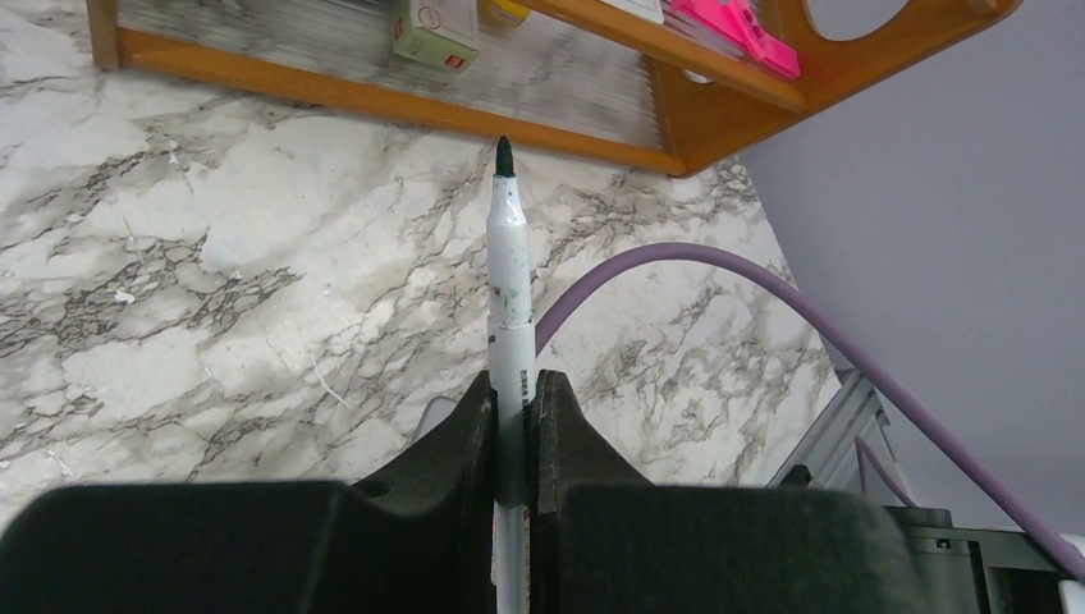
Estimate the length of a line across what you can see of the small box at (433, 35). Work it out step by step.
Actual size ≈ 6.2 cm
Endpoints: (393, 35), (479, 35)
Size in the image = 479 − 393 = 86 px
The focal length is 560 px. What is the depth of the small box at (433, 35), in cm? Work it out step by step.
Depth = focal length × actual size ÷ size in the image = 560 × 6.2 ÷ 86 = 40.4 cm
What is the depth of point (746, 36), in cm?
41.8
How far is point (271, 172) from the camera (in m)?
0.353
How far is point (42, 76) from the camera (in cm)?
29.3
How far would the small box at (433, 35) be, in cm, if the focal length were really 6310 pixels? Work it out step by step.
Depth = focal length × actual size ÷ size in the image = 6310 × 6.2 ÷ 86 = 454.9 cm
